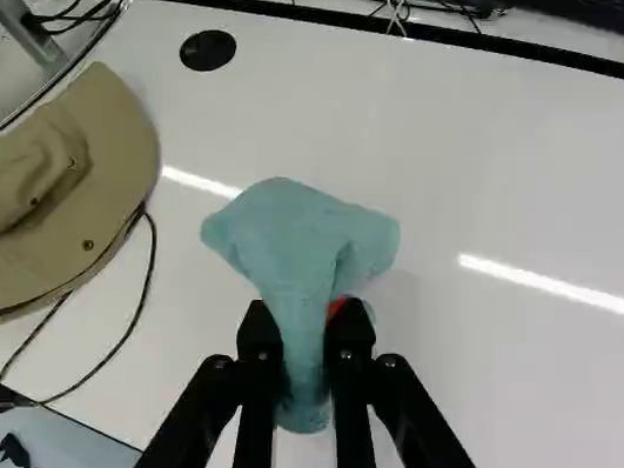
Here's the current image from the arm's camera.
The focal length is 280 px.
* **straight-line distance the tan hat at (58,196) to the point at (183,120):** 17.9 cm
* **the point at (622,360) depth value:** 26.9 cm
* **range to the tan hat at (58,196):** 31.2 cm
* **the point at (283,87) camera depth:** 40.5 cm
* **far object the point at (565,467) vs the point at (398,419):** the point at (565,467)
